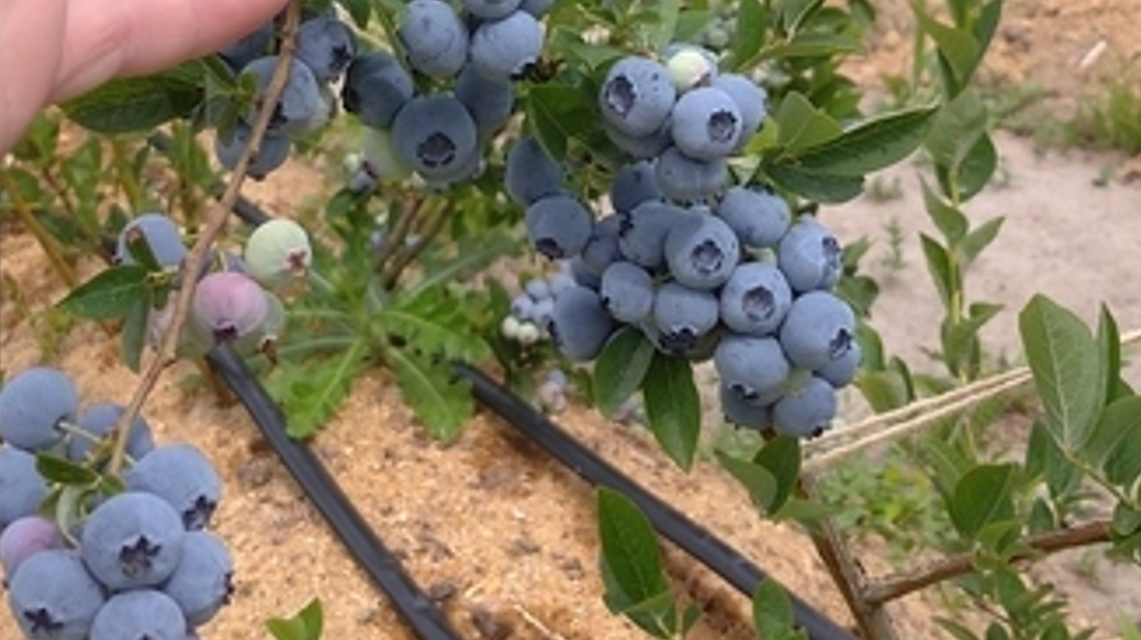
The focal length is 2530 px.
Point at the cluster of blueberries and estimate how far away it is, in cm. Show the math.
Pixel: (691, 250)
Edge pixels: (596, 92), (831, 421)
Size in the image = sqrt((831 - 596)^2 + (421 - 92)^2) = 404 px
True size ≈ 9.0 cm
Distance = focal length * true size / size in the image = 2530 * 9.0 / 404 = 56.4 cm
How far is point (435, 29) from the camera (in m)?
0.566
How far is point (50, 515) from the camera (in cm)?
49.6
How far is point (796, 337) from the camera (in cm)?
56.4
